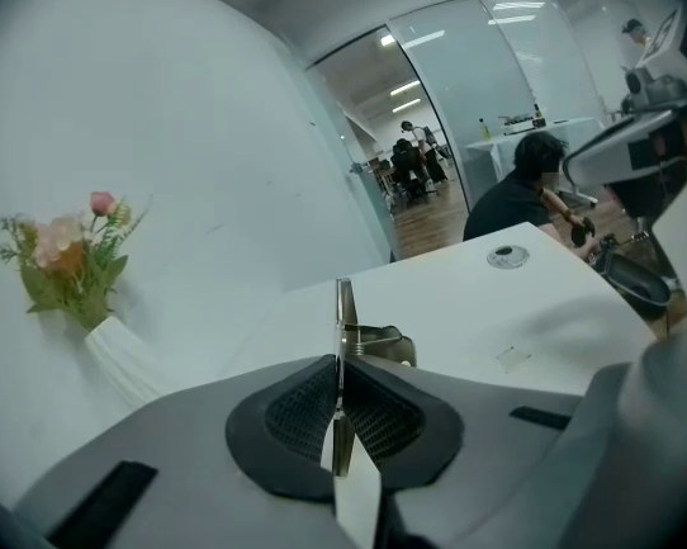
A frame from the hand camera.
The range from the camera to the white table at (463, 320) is 21.3 cm.
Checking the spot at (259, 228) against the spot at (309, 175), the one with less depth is the spot at (259, 228).
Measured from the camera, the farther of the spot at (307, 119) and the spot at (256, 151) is the spot at (307, 119).
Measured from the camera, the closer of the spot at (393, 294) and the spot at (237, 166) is the spot at (393, 294).
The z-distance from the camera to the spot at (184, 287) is 29.9 cm.
